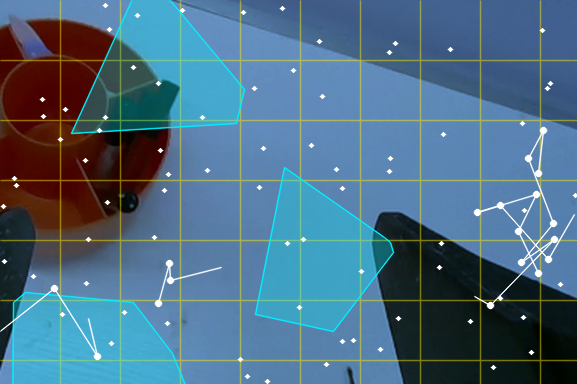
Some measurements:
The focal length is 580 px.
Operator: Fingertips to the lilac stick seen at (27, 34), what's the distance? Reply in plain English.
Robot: It's 28.1cm.
